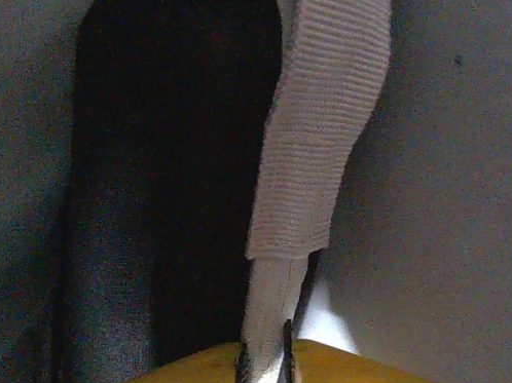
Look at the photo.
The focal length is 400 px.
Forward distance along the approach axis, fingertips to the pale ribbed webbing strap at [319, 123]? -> Around 14 mm.
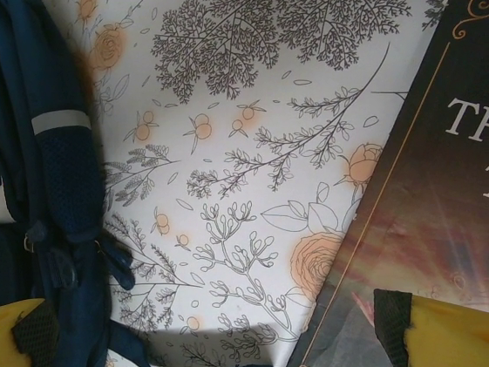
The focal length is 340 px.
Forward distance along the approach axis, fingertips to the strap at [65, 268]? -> Around 105 mm.
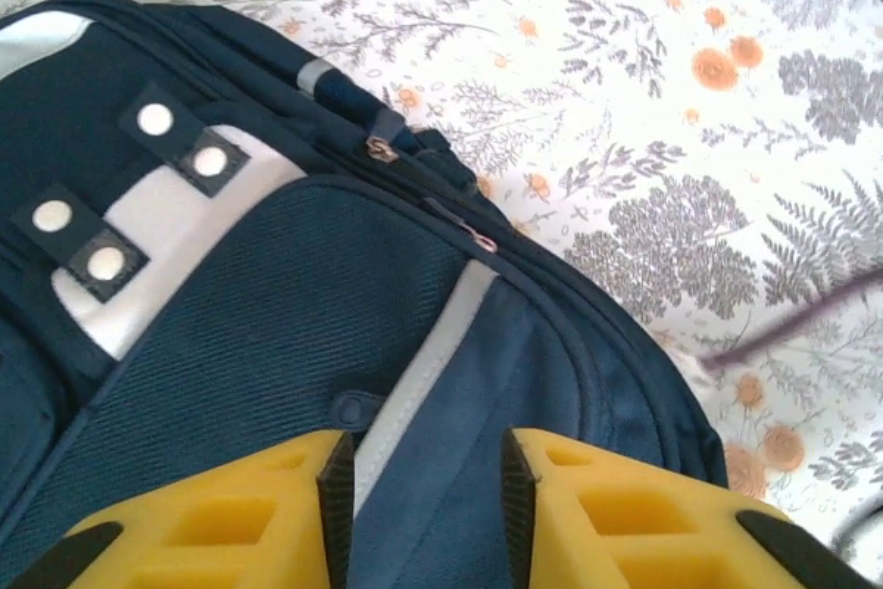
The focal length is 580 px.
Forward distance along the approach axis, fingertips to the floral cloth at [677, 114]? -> Around 365 mm.
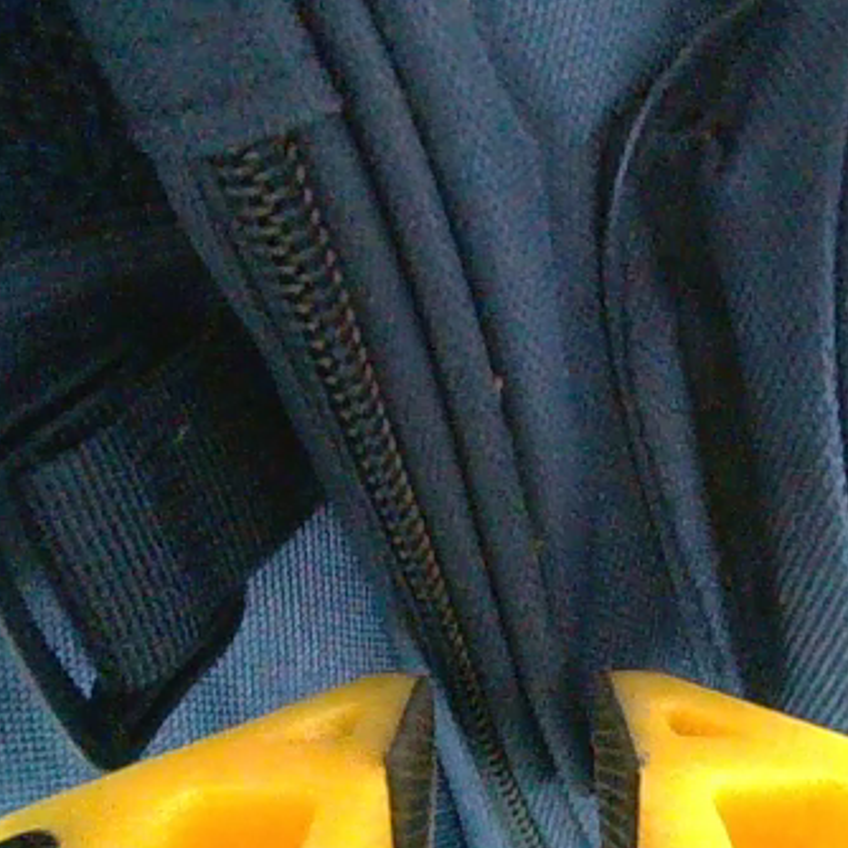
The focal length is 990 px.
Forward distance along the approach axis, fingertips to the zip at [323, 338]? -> Around 8 mm.
